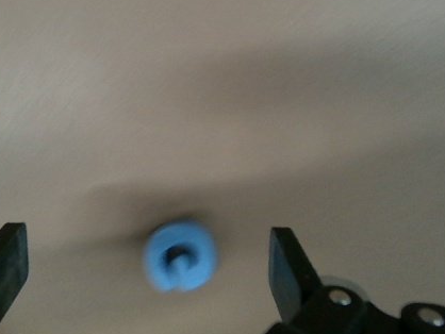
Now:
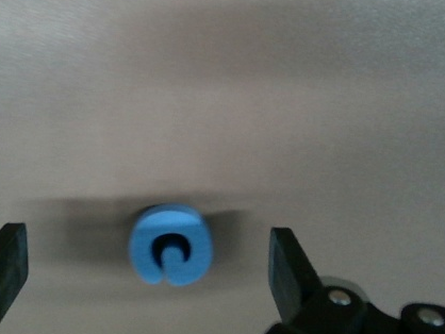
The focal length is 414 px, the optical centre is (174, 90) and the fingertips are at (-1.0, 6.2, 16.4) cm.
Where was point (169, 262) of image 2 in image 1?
[178, 270]
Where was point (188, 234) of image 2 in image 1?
[197, 244]
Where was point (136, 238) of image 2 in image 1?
[149, 250]
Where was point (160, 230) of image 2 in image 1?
[171, 241]
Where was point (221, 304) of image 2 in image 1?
[228, 306]
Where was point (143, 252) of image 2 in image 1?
[155, 262]
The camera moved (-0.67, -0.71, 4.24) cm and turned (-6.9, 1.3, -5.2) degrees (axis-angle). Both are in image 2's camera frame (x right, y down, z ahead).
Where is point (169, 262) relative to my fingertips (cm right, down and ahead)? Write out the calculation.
Match in image 1: (178, 270)
Lens distortion: small
Without the rotation = (178, 270) rotated by (6.9, -1.3, 5.2) degrees = (155, 213)
Disparity in y = 213 - 262 = -49 px
Pixels from centre = 213 - 90 = 123 px
Depth = (focal length * move down - pixels from centre * move ahead) / disparity = (414 * (-0.71) - 123 * 4.24) / (-49) = (-293.94 - 521.52) / (-49) = -815.46 / (-49) = 16.6 cm
Right of the camera = (x - centre x) * depth / focal length = (169 - 174) * 16.6 / 414 = -0.2 cm
Down from the camera = (y - centre y) * depth / focal length = (262 - 90) * 16.6 / 414 = 6.9 cm
Offset = (right, down, depth) - fingertips = (-0.2, 6.9, 16.6) - (-1.0, 6.2, 16.4) = (0.8, 0.7, 0.2) cm
Between the fingers? yes
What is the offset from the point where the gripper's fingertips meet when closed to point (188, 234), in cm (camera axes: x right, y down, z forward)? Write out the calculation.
Match in image 1: (197, 244)
Lens distortion: small
Without the rotation = (197, 244) rotated by (6.9, -1.3, 5.2) degrees = (176, 190)
Disparity in y = 190 - 234 = -44 px
Pixels from centre = 190 - 90 = 100 px
Depth = (focal length * move down - pixels from centre * move ahead) / disparity = (414 * (-0.71) - 100 * 4.24) / (-44) = (-293.94 - 424) / (-44) = -717.94 / (-44) = 16.3 cm
Right of the camera = (x - centre x) * depth / focal length = (188 - 174) * 16.3 / 414 = 0.6 cm
Down from the camera = (y - centre y) * depth / focal length = (234 - 90) * 16.3 / 414 = 5.7 cm
Offset = (right, down, depth) - fingertips = (0.6, 5.7, 16.3) - (-1.0, 6.2, 16.4) = (1.6, -0.5, -0.1) cm
Between the fingers? yes
